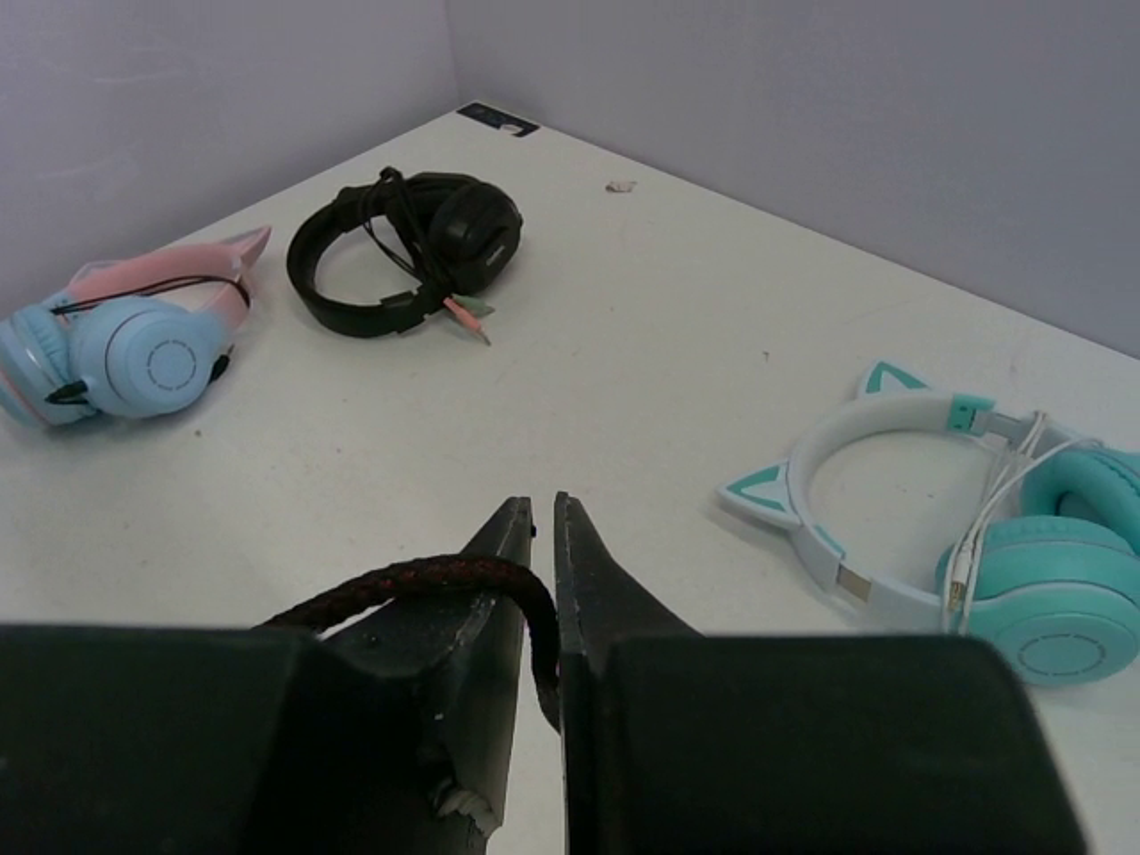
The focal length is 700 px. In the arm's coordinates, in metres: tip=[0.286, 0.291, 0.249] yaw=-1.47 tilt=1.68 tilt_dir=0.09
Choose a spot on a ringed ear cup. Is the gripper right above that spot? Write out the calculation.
Ringed ear cup: pixel (145, 355)
Where the gripper would land: (576, 836)
Error right in the image ≈ -0.275 m
Error up in the image ≈ 0.260 m
Image right, in the arm's axes = (cos(yaw), sin(yaw)) = (cos(-1.47), sin(-1.47)) = (0.101, -0.995)
Image up, in the arm's axes = (-sin(yaw), cos(yaw)) = (0.995, 0.101)
Move = error right × image right + error up × image up = -0.275 × (0.101, -0.995) + 0.260 × (0.995, 0.101) = (0.231, 0.300) m
Target = tip + move = (0.286, 0.291) + (0.231, 0.300) = (0.517, 0.591) m
Length of the move = √(0.231² + 0.300²) = 0.379 m
Lined up (within 0.02 m)? 0.379 ≥ 0.02, so no
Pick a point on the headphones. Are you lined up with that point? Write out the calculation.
Headphones: pixel (1042, 583)
Where the gripper would land: (576, 836)
Error right in the image ≈ 0.210 m
Error up in the image ≈ 0.078 m
Image right, in the arm's axes = (cos(yaw), sin(yaw)) = (cos(-1.47), sin(-1.47)) = (0.101, -0.995)
Image up, in the arm's axes = (-sin(yaw), cos(yaw)) = (0.995, 0.101)
Move = error right × image right + error up × image up = 0.210 × (0.101, -0.995) + 0.078 × (0.995, 0.101) = (0.099, -0.201) m
Target = tip + move = (0.286, 0.291) + (0.099, -0.201) = (0.385, 0.090) m
Length of the move = √(0.099² + (-0.201)²) = 0.224 m
Lined up (within 0.02 m)? 0.224 ≥ 0.02, so no
